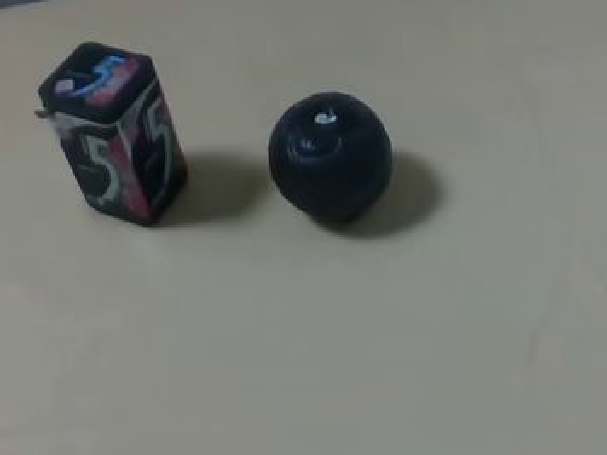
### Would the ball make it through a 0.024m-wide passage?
no

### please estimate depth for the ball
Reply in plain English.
Close to 0.466m.

